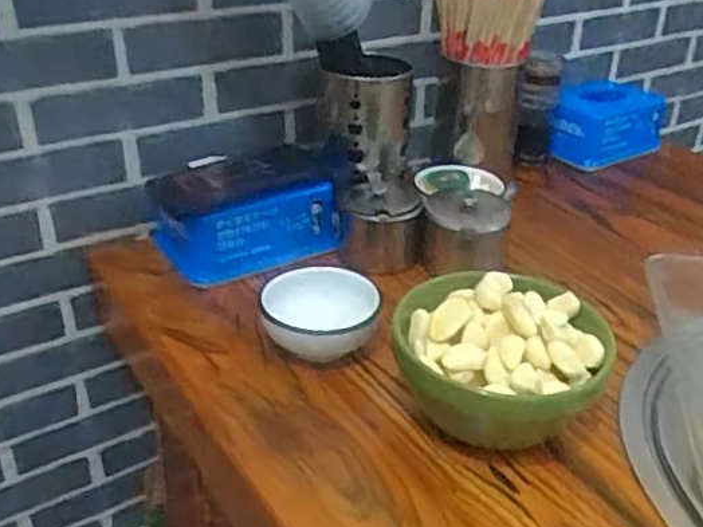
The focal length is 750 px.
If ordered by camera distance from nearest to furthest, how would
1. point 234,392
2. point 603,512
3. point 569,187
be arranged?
1. point 603,512
2. point 234,392
3. point 569,187

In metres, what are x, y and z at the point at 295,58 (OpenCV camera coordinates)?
(-0.059, -0.217, 0.796)

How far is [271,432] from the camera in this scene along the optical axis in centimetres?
53.3

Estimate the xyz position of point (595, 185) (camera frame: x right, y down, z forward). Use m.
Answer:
(0.305, -0.098, 0.942)

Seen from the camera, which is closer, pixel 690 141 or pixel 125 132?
pixel 125 132

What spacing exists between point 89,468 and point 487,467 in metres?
0.563

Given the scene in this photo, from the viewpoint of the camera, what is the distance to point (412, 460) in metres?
0.508

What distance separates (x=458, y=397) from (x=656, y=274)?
298 mm

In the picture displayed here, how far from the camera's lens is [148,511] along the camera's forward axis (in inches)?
37.46

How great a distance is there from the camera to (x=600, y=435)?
0.542 m

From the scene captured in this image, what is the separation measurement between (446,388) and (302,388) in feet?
0.437

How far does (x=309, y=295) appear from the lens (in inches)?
24.67

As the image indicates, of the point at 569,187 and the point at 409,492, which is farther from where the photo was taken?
the point at 569,187

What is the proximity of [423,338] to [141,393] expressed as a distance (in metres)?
0.473

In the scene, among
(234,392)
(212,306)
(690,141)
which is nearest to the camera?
(234,392)

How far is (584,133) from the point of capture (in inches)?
38.54

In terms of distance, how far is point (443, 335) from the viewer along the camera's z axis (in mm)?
524

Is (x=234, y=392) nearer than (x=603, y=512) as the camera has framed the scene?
No

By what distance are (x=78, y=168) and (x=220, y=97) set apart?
0.158 meters

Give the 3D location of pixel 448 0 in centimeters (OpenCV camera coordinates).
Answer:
(10.7, -29.0, 82.6)

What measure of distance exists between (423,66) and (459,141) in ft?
0.338

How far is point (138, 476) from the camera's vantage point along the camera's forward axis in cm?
93.8

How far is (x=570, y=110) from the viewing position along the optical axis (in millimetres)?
983
